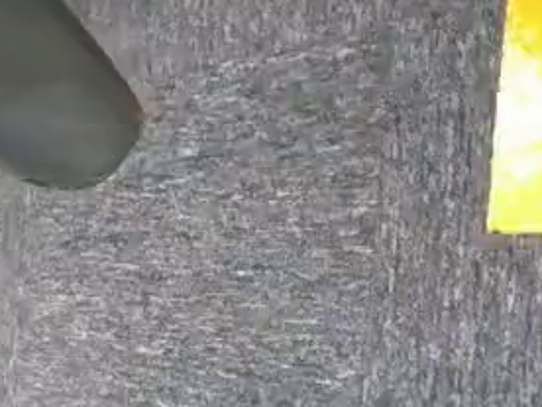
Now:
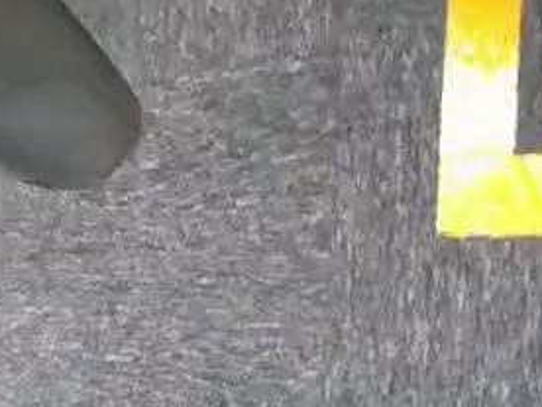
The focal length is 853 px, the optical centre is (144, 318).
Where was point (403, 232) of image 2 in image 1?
[452, 229]
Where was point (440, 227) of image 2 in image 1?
[491, 224]
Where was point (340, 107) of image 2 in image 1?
[389, 95]
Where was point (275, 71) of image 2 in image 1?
[323, 58]
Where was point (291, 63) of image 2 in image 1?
[340, 50]
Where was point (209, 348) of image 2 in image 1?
[243, 343]
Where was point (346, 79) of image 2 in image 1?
[397, 67]
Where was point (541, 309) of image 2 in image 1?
out of view
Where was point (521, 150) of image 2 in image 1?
out of view
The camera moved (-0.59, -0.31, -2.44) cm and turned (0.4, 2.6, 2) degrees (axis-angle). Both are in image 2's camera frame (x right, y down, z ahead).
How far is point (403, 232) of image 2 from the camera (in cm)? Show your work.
In image 1: (452, 229)
Lens distortion: small
Without the rotation = (452, 229) rotated by (-0.4, -2.6, -2) degrees = (406, 226)
Disparity in y = 226 − 232 = -6 px, too small to triangulate
Depth by eye ≈ 67.6 cm
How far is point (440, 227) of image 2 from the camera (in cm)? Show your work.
In image 1: (491, 224)
Lens distortion: small
Without the rotation = (491, 224) rotated by (-0.4, -2.6, -2) degrees = (443, 220)
Disparity in y = 220 − 227 = -7 px, too small to triangulate
Depth by eye ≈ 65.6 cm
